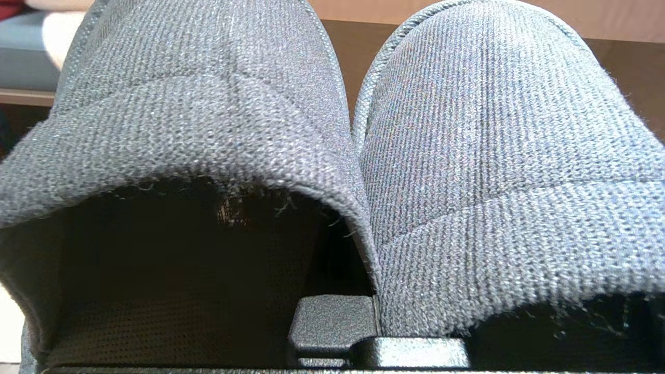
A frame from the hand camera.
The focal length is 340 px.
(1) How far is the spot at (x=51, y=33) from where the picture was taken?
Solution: 59.1 cm.
